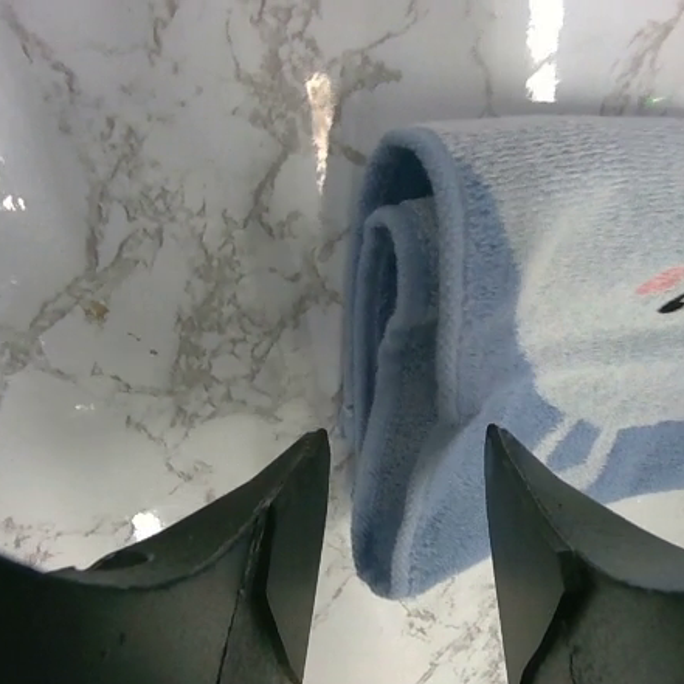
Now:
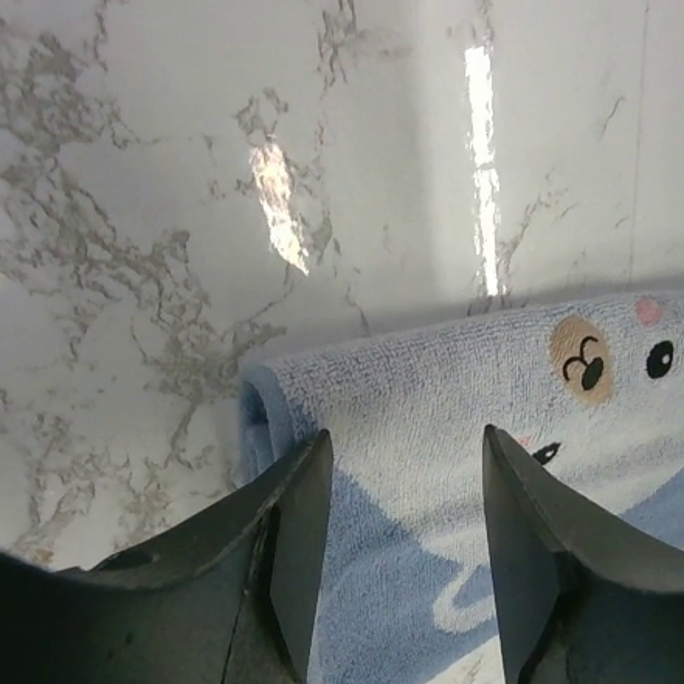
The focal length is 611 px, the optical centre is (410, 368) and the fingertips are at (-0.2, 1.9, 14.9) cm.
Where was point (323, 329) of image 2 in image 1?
[443, 86]
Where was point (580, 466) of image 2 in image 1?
out of view
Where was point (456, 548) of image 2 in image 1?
[562, 392]
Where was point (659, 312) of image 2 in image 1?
out of view
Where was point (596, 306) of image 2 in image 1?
out of view
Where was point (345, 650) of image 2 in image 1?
[441, 491]
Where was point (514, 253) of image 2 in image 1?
[664, 42]
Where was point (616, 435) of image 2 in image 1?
out of view
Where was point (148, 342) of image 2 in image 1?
[243, 49]
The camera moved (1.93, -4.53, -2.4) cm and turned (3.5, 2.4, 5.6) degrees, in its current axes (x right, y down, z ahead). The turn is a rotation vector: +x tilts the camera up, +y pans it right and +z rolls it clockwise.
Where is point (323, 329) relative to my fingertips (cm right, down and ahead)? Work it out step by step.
Same point in image 1: (443, 86)
Lens distortion: small
Corrected for the turn = (443, 86) rotated by (-3.5, -2.4, -5.6) degrees = (392, 130)
Shift in y = 130 - 329 = -199 px
Pixels from centre = 130 - 368 = -238 px
Depth = (focal length * move down - pixels from centre * move ahead) / shift = (611 * (-4.53) - (-238) * (-2.4)) / (-199) = (-2767.83 - 571.2) / (-199) = -3339.03 / (-199) = 16.8 cm
Right of the camera = (x - centre x) * depth / focal length = (323 - 410) * 16.8 / 611 = -2.4 cm
Down from the camera = (y - centre y) * depth / focal length = (329 - 368) * 16.8 / 611 = -1.1 cm
From the fingertips = (right, down, depth) - fingertips = (-2.4, -1.1, 16.8) - (-0.2, 1.9, 14.9) = (-2.2, -3.0, 1.9) cm
Would the fingertips close on that exact spot? no
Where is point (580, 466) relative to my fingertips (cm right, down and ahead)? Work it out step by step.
Same point in image 1: out of view, so can't triangulate
Estimated depth: about 22.0 cm
Right of the camera = (x - centre x) * depth / focal length = (580 - 410) * 22.0 / 611 = 6.1 cm
Down from the camera = (y - centre y) * depth / focal length = (466 - 368) * 22.0 / 611 = 3.5 cm
From the fingertips = (right, down, depth) - fingertips = (6.1, 3.5, 22.0) - (-0.2, 1.9, 14.9) = (6.3, 1.6, 7.1) cm
Would the fingertips close on that exact spot? no
